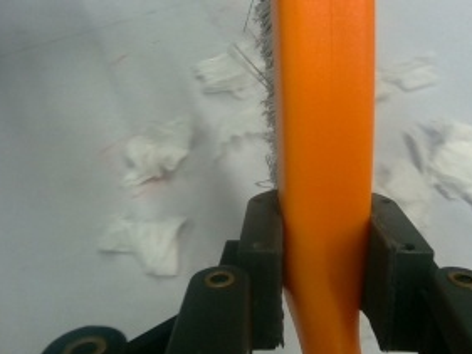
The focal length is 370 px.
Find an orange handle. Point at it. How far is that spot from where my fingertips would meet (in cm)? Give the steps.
Where the fingertips would meet: at (315, 222), depth ≈ 11.2 cm
Orange handle: at (323, 29), depth ≈ 7.9 cm
Forward = object depth - fingertip depth = 7.9 - 11.2 = -3.3 cm
Right of the fingertips ≈ -0.1 cm
Down from the fingertips ≈ -4.4 cm
Straight-line distance = √(forward² + right² + down²) = √((-3.3)² + (-0.1)² + (-4.4)²) = 5.5 cm
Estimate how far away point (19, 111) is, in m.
0.246
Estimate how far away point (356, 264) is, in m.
0.091
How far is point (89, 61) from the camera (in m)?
0.270
